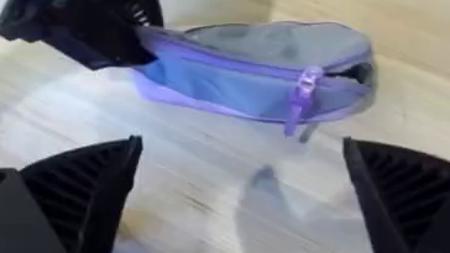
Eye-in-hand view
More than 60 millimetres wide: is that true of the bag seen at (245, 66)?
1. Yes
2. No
1

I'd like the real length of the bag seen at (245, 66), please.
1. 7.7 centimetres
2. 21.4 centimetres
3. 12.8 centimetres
2

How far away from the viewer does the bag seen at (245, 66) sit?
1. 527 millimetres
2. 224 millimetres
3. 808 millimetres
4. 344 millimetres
4

